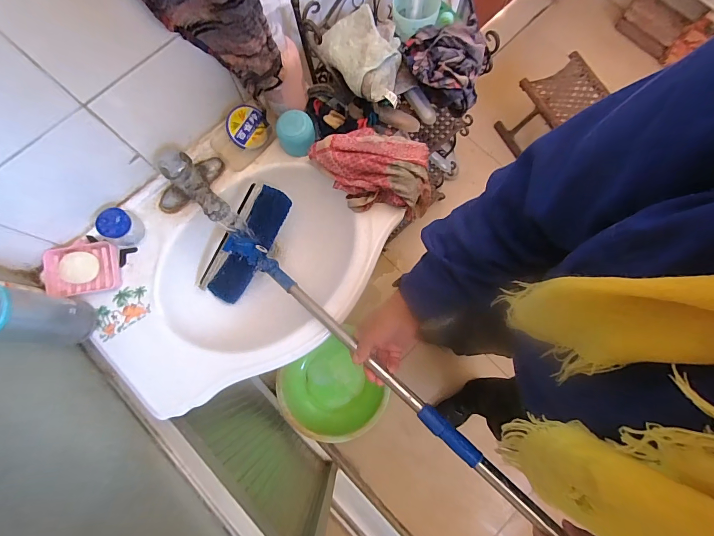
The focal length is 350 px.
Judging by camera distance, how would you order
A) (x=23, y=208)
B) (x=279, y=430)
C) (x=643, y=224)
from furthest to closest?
(x=279, y=430)
(x=23, y=208)
(x=643, y=224)

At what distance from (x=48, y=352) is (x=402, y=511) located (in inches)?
42.55

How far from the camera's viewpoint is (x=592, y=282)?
210 millimetres

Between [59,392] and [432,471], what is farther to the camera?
[432,471]

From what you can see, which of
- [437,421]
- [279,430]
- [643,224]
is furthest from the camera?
[279,430]

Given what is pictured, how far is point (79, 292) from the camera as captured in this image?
0.584 metres

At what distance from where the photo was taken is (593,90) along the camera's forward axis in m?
1.221

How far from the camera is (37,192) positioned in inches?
21.78

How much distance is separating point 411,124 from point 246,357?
50.1 cm

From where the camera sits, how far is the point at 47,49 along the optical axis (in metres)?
0.410

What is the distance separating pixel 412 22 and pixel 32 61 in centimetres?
54.2

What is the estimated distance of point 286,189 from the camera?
2.201ft

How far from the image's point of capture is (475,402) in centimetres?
114.0

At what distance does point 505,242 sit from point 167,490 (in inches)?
23.07

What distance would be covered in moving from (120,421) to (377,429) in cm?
83.6

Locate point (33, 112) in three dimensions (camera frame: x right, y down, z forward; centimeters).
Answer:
(-39.7, -19.1, 44.7)

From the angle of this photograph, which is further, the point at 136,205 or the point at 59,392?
the point at 136,205

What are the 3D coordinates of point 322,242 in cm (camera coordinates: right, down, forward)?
(-6.7, -5.0, 71.1)

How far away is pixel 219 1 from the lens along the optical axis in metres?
0.433

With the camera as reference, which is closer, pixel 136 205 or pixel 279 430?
pixel 136 205

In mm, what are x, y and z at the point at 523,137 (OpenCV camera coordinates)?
(657, -512, 1395)

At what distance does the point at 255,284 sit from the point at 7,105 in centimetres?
41.6

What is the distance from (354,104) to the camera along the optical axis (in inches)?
24.76
